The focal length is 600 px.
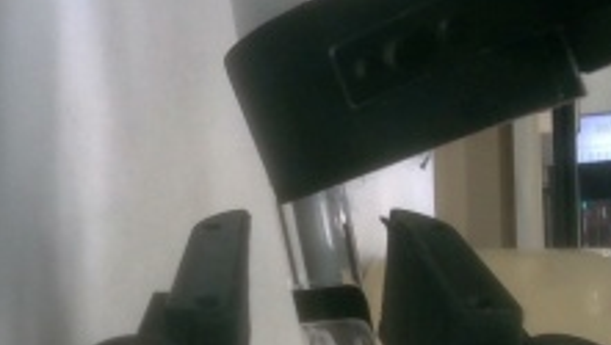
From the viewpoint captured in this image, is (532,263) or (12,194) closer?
(12,194)

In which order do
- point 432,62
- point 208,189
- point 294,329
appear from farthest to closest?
point 294,329 > point 208,189 > point 432,62

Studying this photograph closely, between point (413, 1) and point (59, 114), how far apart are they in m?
0.066

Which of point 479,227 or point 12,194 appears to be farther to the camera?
point 479,227

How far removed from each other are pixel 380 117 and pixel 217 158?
8.8cm

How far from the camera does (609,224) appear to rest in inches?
62.20

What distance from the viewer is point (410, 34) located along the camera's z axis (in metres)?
0.077

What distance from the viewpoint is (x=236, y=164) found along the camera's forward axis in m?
0.171

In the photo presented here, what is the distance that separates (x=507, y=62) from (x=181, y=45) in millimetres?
94

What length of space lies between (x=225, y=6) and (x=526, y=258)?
157 millimetres

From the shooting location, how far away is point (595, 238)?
1585 mm

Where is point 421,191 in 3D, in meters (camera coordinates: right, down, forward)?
(0.085, 0.015, 0.451)

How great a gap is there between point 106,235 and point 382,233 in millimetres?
226

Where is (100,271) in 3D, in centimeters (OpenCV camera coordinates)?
(-4.0, 1.9, 11.3)

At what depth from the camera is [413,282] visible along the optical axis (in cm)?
8.6

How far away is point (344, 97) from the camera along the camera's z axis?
0.262ft

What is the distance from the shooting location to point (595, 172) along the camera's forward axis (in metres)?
1.622

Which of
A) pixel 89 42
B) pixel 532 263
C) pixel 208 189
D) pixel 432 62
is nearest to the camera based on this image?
pixel 432 62

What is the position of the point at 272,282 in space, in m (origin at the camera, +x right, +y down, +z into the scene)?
(-0.011, 0.035, 0.188)

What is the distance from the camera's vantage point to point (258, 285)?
178 millimetres

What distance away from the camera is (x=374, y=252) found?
309 mm
